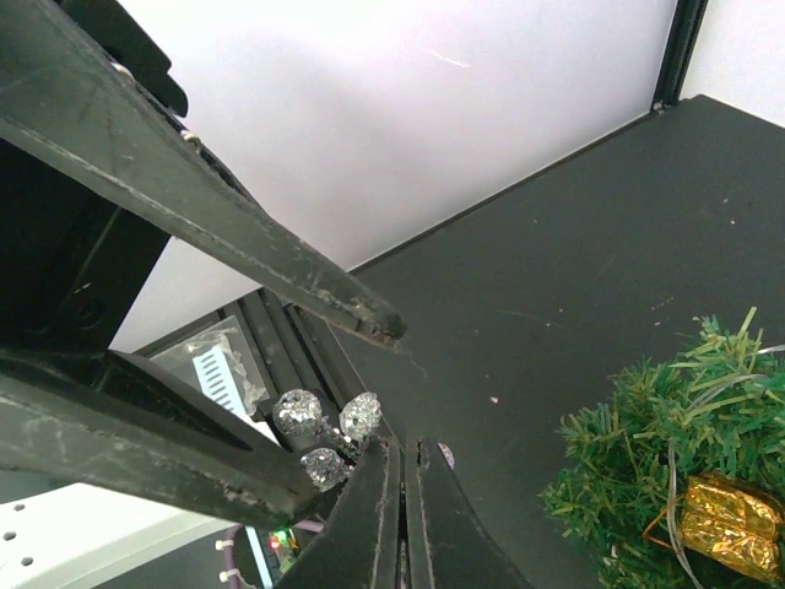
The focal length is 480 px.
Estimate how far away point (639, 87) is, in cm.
77.5
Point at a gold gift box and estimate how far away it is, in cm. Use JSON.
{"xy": [731, 522], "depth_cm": 19.7}
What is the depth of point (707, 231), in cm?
58.9
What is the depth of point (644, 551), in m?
0.227
